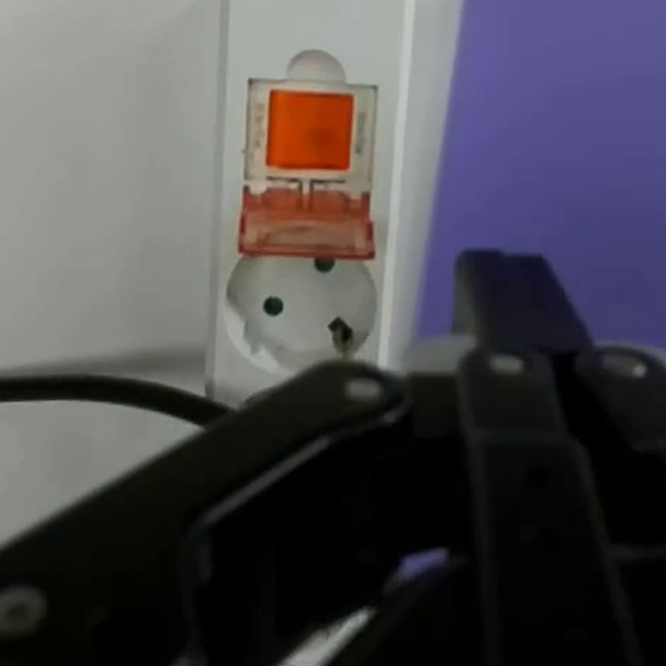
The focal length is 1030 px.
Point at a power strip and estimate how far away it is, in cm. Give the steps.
Position in the image: (325, 62)
Endpoints: (217, 185), (401, 193)
Apparent span = √((401 − 217)² + (193 − 185)²) = 184 px
Physical span ≈ 4.8 cm
Distance = focal length × physical span / apparent span = 1030 × 4.8 / 184 = 26.9 cm
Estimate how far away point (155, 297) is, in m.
0.307
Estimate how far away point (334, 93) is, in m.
0.261
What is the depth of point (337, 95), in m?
0.261
